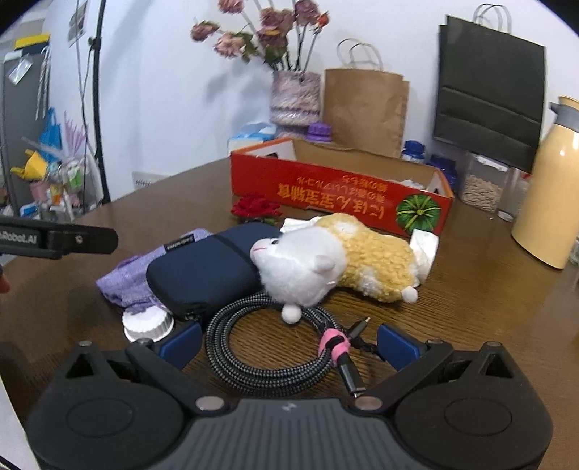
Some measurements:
Depth estimate for the surface at <240, 391>, please. In m, please. Digits only. 0.146
Depth estimate for the surface at <143, 131>, please. In m, please. Digits only. 0.979
Depth estimate for the surface at <476, 268>, please. In m, please. Digits only. 0.286
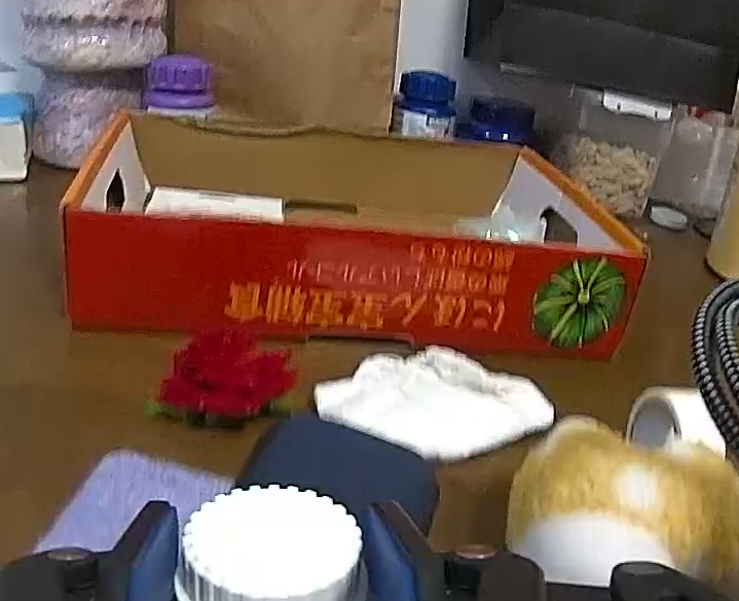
Depth estimate for the surface at <35, 261>, please. In m, please. Digits only. 0.459
Depth estimate for the surface at <523, 578>, please. In m, please. Digits only. 0.096
Depth estimate for the surface at <573, 328>, please. In m, please. Digits only. 0.434
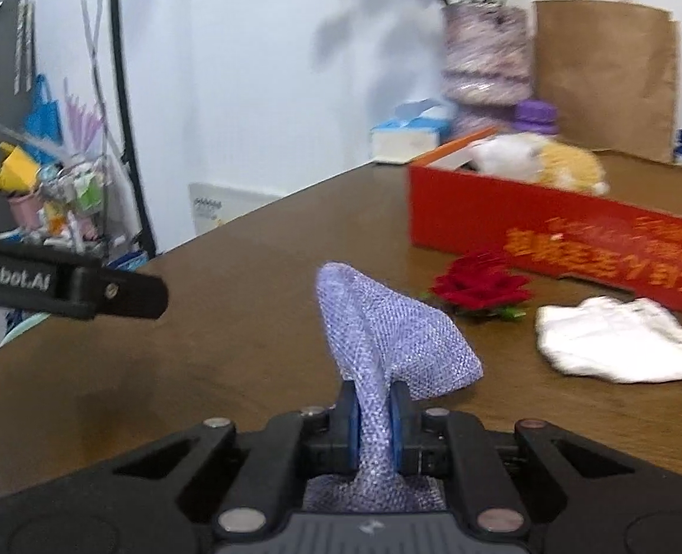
Depth estimate for the surface at <550, 201>, please. In m, please. Digits only. 0.274
Depth estimate for the surface at <659, 459>, please. In m, please. Digits only. 0.149
Depth estimate for the surface at <413, 311>, please. In m, please. Digits only. 0.173
